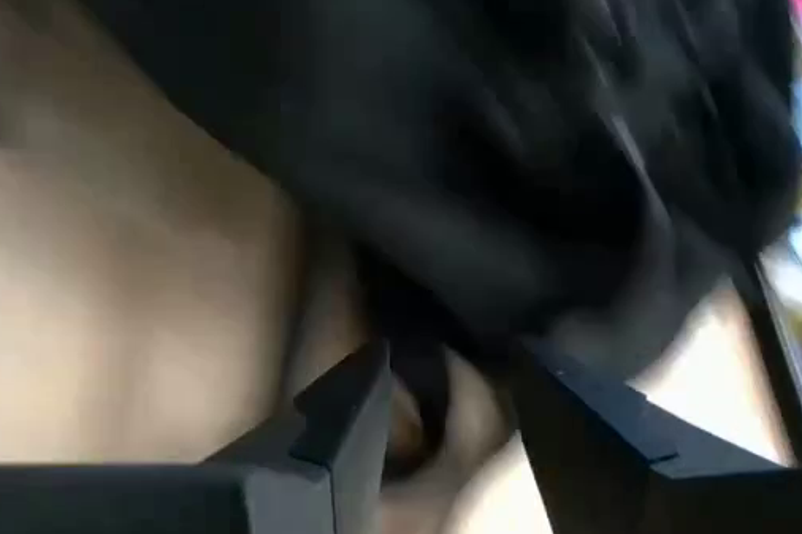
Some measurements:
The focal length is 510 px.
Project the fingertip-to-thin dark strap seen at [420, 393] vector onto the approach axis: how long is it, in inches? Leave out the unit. 4.0
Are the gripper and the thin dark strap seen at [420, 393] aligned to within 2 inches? No
